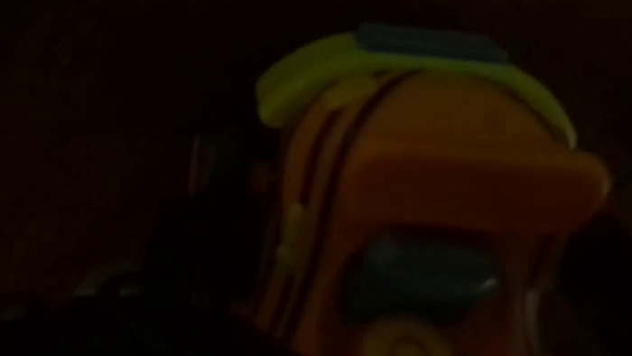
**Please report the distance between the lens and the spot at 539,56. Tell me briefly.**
Approximately 17.9 centimeters.

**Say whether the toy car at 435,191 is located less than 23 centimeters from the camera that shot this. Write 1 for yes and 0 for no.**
1

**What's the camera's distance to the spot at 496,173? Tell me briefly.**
13.0 centimeters or so.

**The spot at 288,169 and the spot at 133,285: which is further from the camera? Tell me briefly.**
The spot at 288,169 is further away.

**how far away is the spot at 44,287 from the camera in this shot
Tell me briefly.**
It's roughly 18.9 centimeters from the lens.

